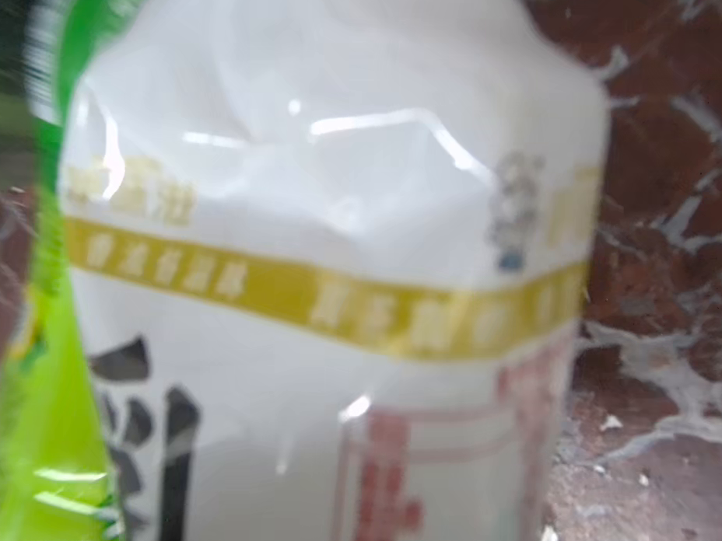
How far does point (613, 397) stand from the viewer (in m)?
0.140

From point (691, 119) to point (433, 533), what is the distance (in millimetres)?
115

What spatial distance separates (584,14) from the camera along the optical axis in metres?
0.129

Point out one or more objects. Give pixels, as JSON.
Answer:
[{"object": "squat white-and-orange plastic bottle", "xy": [330, 270]}]

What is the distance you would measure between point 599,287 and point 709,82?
0.050 metres

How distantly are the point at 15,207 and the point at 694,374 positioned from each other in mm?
240

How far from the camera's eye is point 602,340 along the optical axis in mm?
139

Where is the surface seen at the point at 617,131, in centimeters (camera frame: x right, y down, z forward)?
(6.1, -3.2, 13.1)

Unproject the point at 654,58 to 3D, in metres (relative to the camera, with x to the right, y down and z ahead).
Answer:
(0.067, -0.047, 0.126)

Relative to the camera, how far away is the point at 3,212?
211 mm

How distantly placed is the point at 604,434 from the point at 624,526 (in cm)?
2.1

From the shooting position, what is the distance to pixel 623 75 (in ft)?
0.422

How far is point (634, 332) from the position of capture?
0.448 ft

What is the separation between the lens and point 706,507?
138 mm

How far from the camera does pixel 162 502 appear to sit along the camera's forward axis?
5.4 cm
